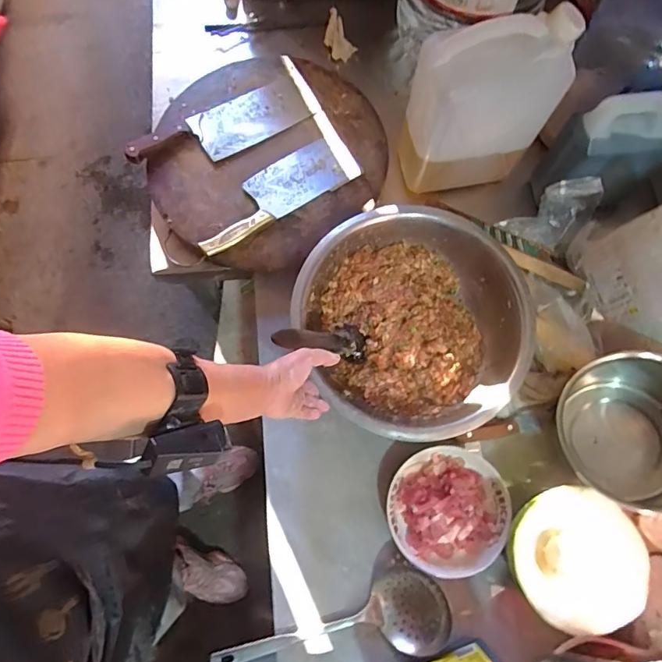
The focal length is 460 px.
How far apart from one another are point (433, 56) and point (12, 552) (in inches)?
27.49

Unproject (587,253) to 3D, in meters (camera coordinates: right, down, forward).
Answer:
(0.398, -0.121, 0.724)

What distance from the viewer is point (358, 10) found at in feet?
3.12

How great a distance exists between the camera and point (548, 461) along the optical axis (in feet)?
2.53

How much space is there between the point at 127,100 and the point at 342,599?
1.52 meters

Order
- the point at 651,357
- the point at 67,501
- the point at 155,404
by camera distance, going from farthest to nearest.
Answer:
the point at 651,357 → the point at 67,501 → the point at 155,404

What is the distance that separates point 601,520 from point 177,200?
0.77 meters

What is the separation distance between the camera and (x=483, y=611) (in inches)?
26.51

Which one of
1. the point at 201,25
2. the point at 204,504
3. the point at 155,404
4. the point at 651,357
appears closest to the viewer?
the point at 155,404

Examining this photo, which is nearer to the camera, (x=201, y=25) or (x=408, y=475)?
(x=408, y=475)

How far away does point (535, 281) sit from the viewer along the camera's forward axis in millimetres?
740

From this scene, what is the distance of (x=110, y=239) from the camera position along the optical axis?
53.72 inches

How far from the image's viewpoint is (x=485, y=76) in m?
0.61

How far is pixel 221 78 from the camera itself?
0.83 meters

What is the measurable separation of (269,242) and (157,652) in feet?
3.32

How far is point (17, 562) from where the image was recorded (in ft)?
1.10

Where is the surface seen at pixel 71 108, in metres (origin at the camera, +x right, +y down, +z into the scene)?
(-0.819, -0.700, 1.462)

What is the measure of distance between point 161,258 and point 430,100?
490 millimetres

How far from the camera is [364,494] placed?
0.70 meters

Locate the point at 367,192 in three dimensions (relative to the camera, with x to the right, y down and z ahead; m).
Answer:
(0.060, -0.229, 0.773)

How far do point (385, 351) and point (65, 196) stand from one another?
1.20 m

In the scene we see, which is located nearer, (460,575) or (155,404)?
(155,404)
